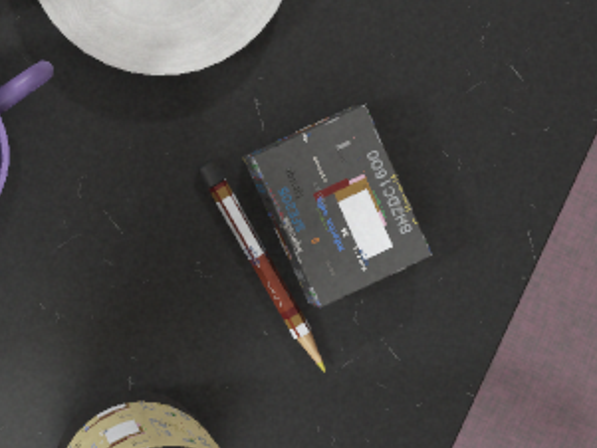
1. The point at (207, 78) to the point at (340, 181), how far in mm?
Around 92 millimetres.
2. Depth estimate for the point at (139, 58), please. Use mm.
Around 777 millimetres.
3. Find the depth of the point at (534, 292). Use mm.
Around 1700 millimetres.
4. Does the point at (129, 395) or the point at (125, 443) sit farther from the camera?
The point at (129, 395).
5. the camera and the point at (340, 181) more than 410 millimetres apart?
Yes.
